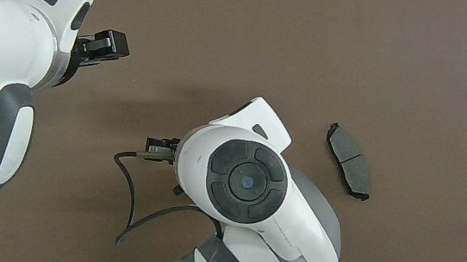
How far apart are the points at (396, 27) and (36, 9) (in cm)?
54.8
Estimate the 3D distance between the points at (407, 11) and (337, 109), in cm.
18.6
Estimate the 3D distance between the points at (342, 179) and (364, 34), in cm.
22.2
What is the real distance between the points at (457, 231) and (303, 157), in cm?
24.7
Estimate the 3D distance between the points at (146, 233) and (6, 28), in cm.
46.2
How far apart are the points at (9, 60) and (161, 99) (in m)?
0.416
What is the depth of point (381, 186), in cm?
85.9
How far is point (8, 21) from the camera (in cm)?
47.0
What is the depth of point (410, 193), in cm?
86.1
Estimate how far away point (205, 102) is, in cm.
88.2
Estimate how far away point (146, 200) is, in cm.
85.8
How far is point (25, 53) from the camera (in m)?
0.496
